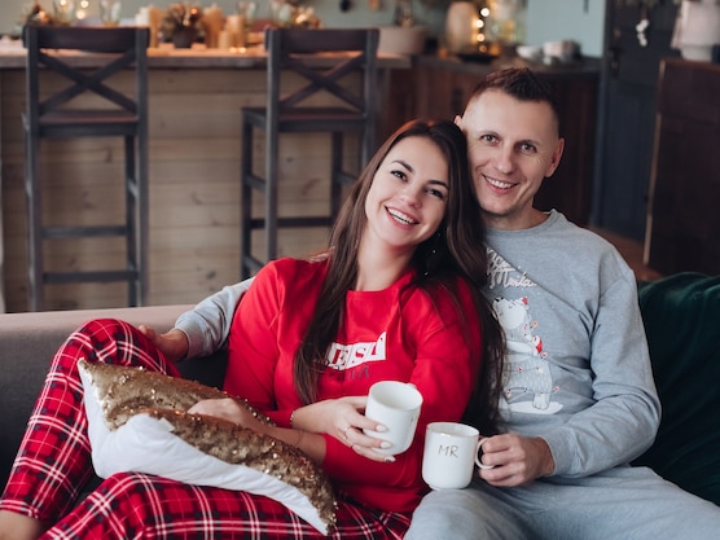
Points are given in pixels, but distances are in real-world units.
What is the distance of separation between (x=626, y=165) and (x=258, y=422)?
13.5ft

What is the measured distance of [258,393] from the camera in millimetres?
1972

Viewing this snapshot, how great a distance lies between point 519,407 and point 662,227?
3100 mm

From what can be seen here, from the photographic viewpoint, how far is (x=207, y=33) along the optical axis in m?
4.41

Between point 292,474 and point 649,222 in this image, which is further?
point 649,222

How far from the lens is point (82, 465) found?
5.82ft

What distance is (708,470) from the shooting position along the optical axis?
2055mm

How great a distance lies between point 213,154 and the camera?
13.9 feet

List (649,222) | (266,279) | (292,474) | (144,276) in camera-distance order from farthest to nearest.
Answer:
(649,222) > (144,276) > (266,279) > (292,474)

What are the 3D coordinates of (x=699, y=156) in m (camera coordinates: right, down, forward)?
(1.34, -0.45, 4.45)

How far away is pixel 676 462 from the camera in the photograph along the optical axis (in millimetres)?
2083

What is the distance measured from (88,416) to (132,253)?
2.35 meters

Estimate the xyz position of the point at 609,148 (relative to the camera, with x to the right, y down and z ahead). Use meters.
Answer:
(1.25, -0.61, 5.68)

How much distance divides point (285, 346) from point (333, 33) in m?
2.14

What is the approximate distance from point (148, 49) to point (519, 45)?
3.34 metres

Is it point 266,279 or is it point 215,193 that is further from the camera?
point 215,193

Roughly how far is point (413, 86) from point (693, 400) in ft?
16.9

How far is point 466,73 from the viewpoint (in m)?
6.14

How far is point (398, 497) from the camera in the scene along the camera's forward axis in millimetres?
1810

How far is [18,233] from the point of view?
13.5ft

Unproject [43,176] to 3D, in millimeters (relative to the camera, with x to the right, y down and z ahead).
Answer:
(-1118, -329, 4026)

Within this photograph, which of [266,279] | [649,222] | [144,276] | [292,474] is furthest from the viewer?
[649,222]

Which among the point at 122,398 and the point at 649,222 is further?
the point at 649,222
